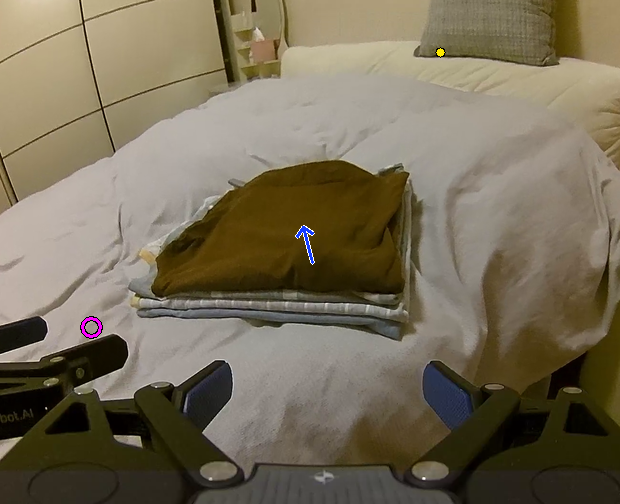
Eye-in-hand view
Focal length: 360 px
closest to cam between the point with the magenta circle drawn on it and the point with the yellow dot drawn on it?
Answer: point with the magenta circle drawn on it
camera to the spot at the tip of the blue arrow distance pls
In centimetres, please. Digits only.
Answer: 35
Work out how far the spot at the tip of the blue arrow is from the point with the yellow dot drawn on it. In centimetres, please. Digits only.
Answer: 82
